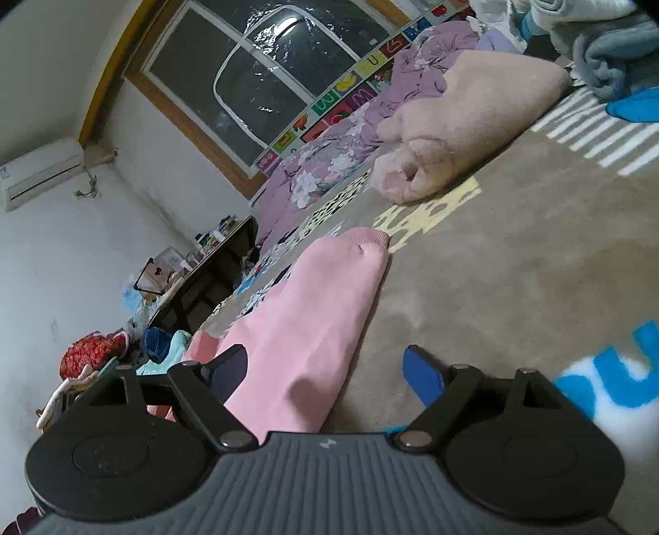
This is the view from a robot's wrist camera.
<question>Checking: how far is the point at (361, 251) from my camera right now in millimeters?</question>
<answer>257 millimetres</answer>
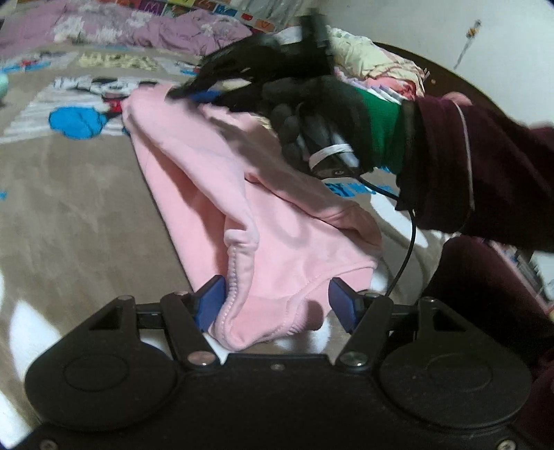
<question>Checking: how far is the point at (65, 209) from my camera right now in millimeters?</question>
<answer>134 millimetres</answer>
